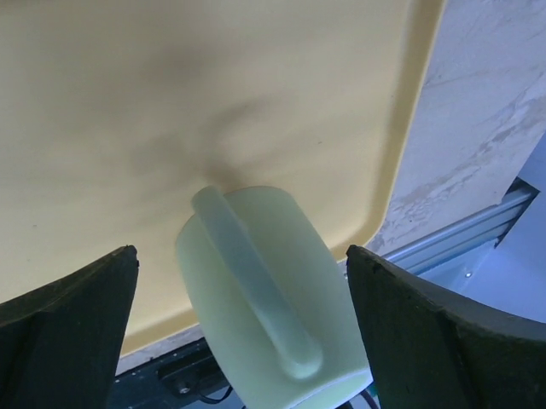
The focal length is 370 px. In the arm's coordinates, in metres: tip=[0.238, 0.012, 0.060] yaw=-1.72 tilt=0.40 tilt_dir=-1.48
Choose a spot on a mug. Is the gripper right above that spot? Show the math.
Mug: pixel (266, 285)
Where the gripper would land: (240, 275)
Gap right in the picture ≈ 0.008 m
Gap up in the picture ≈ -0.003 m
Picture right, in the arm's axes = (cos(yaw), sin(yaw)) = (cos(-1.72), sin(-1.72)) = (-0.149, -0.989)
Picture up, in the arm's axes = (-sin(yaw), cos(yaw)) = (0.989, -0.149)
Move = gap right × picture right + gap up × picture up = 0.008 × (-0.149, -0.989) + (-0.003) × (0.989, -0.149) = (-0.004, -0.007) m
Target = tip + move = (0.238, 0.012) + (-0.004, -0.007) = (0.234, 0.005) m
Distance to move = √((-0.004)² + (-0.007)²) = 0.008 m
Lined up (within 0.02 m)? 0.008 < 0.02, so yes
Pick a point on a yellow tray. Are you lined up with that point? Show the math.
Yellow tray: pixel (68, 108)
Where the gripper would land: (240, 275)
Gap right in the picture ≈ -0.046 m
Gap up in the picture ≈ 0.057 m
Picture right, in the arm's axes = (cos(yaw), sin(yaw)) = (cos(-1.72), sin(-1.72)) = (-0.149, -0.989)
Picture up, in the arm's axes = (-sin(yaw), cos(yaw)) = (0.989, -0.149)
Move = gap right × picture right + gap up × picture up = -0.046 × (-0.149, -0.989) + 0.057 × (0.989, -0.149) = (0.063, 0.037) m
Target = tip + move = (0.238, 0.012) + (0.063, 0.037) = (0.301, 0.049) m
Distance to move = √(0.063² + 0.037²) = 0.073 m
Lined up (within 0.02 m)? 0.073 ≥ 0.02, so no
